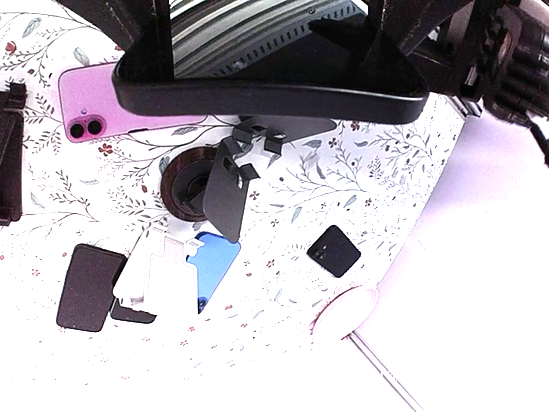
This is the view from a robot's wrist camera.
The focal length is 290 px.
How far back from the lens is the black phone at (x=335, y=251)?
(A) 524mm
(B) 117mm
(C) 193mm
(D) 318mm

A

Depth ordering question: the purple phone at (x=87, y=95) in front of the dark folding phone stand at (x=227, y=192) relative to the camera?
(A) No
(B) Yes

B

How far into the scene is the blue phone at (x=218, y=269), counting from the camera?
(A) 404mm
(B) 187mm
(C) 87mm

A

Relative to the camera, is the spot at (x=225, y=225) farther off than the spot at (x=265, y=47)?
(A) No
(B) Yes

B

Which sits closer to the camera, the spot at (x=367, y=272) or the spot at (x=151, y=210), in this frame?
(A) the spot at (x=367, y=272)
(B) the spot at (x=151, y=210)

B

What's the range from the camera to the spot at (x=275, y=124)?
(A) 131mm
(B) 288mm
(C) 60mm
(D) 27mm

B

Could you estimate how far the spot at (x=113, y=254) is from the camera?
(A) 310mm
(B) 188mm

A

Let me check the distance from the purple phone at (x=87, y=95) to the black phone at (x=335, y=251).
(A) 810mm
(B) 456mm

B

